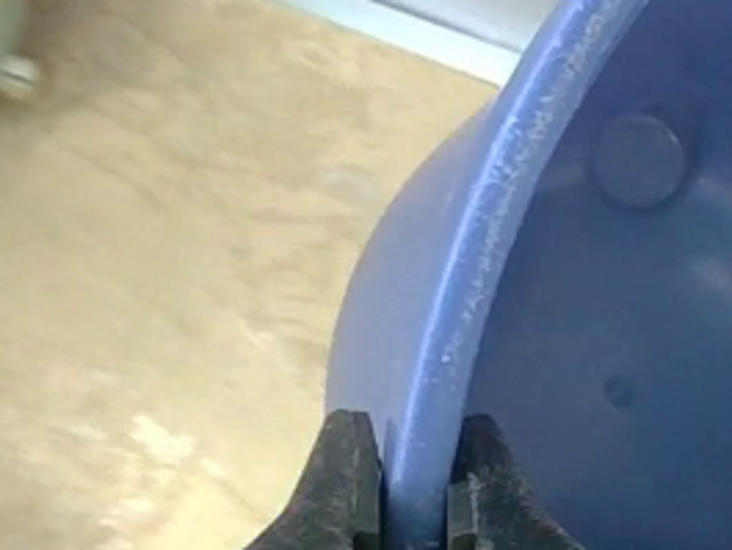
> What's the range from the camera to pixel (675, 507)?
roughly 0.211 meters
> Camera distance of pixel (374, 56)?
roughly 0.608 meters
> Please tell me the depth of pixel (169, 446) as seen from the camera.
roughly 0.544 meters
> Quick one: depth of pixel (180, 239)?
roughly 0.585 meters
> Find the distance between pixel (189, 56) and pixel (675, 507).
roughly 0.468 meters
> Pixel (203, 507) is how far from pixel (150, 288)?
roughly 0.111 meters
> Has pixel (203, 507) got more than 0.25 meters of space between it and the camera? Write 1 for yes and 0 for no.
1
> Calculate the distance from pixel (169, 446) to pixel (180, 239).
roughly 0.104 meters
